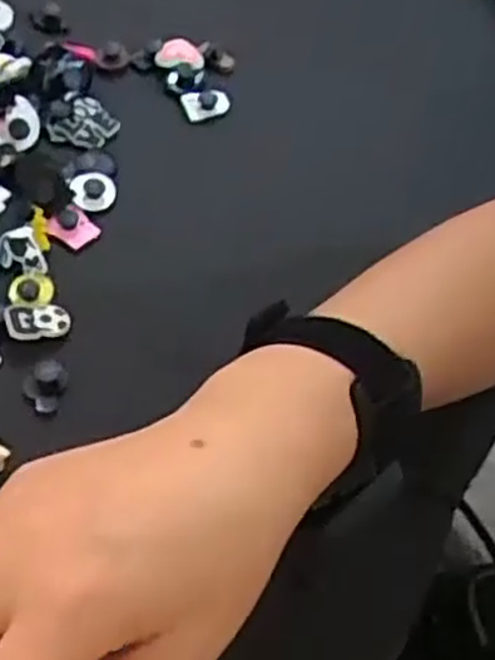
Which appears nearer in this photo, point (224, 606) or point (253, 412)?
point (224, 606)

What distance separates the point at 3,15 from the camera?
21.11 inches

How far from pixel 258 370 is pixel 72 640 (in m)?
0.110

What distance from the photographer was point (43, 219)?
0.446 meters

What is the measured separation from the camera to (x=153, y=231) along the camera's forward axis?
46.7cm

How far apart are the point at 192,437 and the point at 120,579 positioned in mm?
52

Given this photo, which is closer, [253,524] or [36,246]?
[253,524]

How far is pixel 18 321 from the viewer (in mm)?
407

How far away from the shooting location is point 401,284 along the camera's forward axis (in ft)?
1.132

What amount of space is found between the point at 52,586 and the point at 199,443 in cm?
6.2

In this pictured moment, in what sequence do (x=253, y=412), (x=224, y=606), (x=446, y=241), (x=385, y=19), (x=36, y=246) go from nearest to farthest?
(x=224, y=606), (x=253, y=412), (x=446, y=241), (x=36, y=246), (x=385, y=19)

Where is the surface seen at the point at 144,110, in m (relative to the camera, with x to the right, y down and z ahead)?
(-0.061, -0.128, 0.503)

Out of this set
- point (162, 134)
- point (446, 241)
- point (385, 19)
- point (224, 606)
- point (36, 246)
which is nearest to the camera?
point (224, 606)

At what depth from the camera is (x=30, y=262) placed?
43.0 cm

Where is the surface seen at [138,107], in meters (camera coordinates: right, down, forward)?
(-0.065, -0.130, 0.505)

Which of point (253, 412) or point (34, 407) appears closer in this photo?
point (253, 412)

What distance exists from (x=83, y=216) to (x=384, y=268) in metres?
0.182

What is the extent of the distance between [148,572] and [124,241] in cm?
26.6

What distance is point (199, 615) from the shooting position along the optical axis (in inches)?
8.98

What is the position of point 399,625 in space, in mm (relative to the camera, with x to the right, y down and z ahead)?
(65, 127, 349)

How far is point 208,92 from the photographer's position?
0.508 meters

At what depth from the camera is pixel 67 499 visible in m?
0.229

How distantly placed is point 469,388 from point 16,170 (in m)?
0.265
